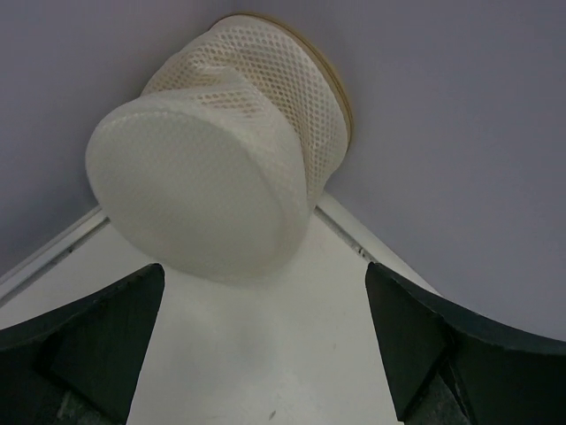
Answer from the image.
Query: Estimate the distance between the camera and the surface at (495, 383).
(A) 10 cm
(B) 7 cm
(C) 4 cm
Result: B
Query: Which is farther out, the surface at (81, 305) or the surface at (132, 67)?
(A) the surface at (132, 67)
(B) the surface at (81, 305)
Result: A
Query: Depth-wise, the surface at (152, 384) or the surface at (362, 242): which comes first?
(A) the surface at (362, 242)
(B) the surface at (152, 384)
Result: B
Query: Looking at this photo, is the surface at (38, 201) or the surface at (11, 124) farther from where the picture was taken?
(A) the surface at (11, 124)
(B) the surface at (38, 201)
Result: B
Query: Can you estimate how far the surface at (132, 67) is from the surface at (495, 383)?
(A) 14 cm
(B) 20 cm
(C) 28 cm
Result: C
